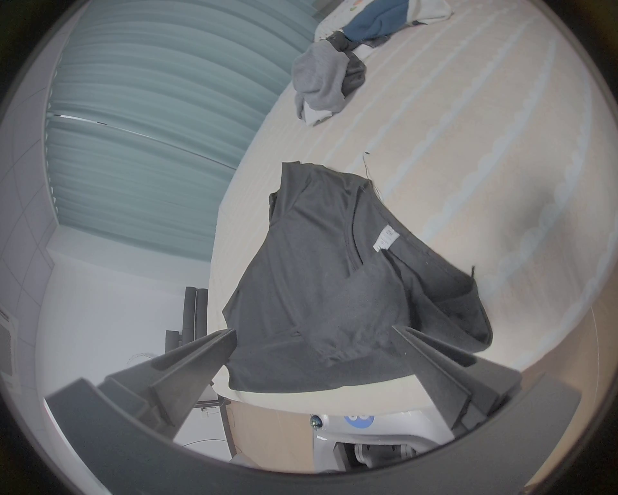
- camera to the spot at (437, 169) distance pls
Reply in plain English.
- The spot at (437, 169) has a depth from the camera of 14.4 centimeters.
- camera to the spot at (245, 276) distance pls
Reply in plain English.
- The spot at (245, 276) has a depth from the camera of 46.9 centimeters.
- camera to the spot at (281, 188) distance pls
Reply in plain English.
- The spot at (281, 188) has a depth from the camera of 38.6 centimeters.
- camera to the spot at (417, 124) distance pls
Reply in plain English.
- The spot at (417, 124) has a depth from the camera of 16.6 centimeters.
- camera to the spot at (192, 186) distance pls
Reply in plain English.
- The spot at (192, 186) has a depth from the camera of 142.2 centimeters.
